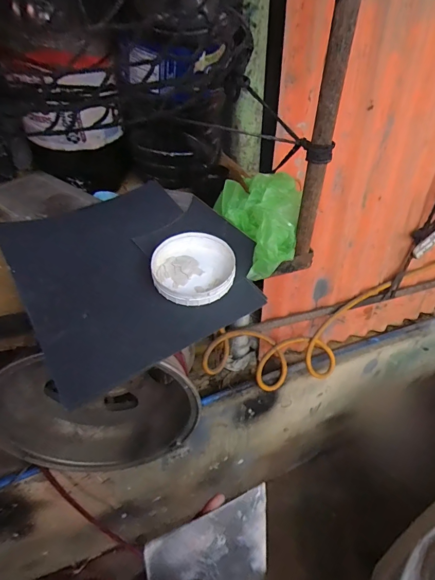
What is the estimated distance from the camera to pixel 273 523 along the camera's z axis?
1.37 metres

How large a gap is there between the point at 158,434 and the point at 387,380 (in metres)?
0.92

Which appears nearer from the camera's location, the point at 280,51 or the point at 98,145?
the point at 98,145

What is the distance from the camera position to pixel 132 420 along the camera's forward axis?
80.8 centimetres

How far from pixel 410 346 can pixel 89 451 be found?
1.03m

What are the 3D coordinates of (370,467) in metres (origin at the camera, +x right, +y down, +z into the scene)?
(0.623, 0.723, 1.403)

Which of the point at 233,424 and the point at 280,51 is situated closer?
the point at 280,51

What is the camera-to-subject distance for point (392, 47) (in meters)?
0.67

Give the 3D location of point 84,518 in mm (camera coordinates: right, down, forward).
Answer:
(-410, 703, 1062)

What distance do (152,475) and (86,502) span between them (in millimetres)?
199

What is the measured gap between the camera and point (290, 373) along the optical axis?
1024mm

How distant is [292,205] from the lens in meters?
0.44

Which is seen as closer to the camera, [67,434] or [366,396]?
[67,434]

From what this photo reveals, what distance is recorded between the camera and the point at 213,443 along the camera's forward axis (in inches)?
43.21

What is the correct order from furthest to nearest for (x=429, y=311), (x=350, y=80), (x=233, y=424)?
(x=429, y=311), (x=233, y=424), (x=350, y=80)

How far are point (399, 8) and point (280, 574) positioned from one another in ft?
5.43

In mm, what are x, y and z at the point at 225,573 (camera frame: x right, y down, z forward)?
(8, 273, 332)

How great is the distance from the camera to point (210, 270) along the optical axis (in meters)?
0.41

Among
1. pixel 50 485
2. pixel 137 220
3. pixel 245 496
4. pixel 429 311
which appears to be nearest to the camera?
pixel 245 496

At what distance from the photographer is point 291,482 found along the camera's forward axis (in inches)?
57.51

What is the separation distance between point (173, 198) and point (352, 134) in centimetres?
48.4

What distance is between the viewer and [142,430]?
31.05 inches

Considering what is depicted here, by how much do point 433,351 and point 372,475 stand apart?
564 mm
